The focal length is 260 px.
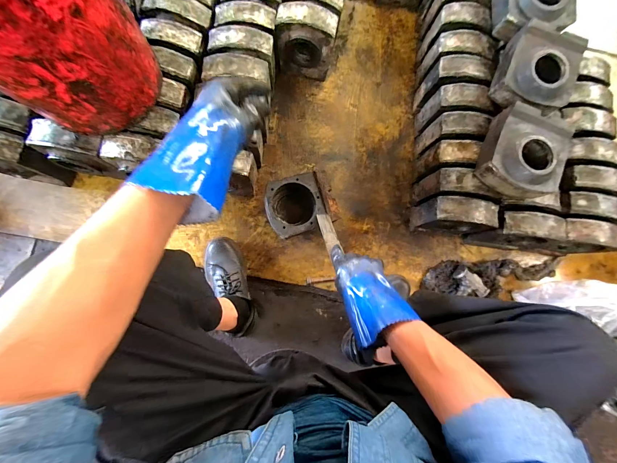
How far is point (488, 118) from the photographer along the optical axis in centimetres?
68.3

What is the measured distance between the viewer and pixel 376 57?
888 mm

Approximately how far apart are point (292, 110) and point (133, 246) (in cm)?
73.3

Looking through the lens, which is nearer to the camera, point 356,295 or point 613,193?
point 356,295

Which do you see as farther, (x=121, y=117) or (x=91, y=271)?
(x=121, y=117)

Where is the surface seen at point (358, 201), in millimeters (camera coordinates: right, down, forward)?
(156, -92, 821)

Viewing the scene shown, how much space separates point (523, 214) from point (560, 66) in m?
0.351

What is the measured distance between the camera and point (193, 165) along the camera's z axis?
252 mm

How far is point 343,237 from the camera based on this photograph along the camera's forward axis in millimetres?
785

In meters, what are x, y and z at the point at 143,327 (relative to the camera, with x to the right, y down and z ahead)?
(-0.193, 0.112, 0.307)

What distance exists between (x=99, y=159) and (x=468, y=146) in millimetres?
911

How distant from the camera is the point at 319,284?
2.566 ft

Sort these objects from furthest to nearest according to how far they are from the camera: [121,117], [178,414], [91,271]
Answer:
[121,117] → [178,414] → [91,271]

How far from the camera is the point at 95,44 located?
16.81 inches

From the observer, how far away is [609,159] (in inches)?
27.92

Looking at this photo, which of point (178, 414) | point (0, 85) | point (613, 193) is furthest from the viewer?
point (613, 193)

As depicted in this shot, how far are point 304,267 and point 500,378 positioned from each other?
0.505 meters

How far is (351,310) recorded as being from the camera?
18.27 inches

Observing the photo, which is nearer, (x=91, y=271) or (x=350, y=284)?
(x=91, y=271)

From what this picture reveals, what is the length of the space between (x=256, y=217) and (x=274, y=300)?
24.9 centimetres

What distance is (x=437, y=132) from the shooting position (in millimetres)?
717

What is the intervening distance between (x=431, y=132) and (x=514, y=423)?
0.688m

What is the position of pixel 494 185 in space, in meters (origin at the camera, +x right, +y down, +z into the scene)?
(0.453, -0.111, 0.640)
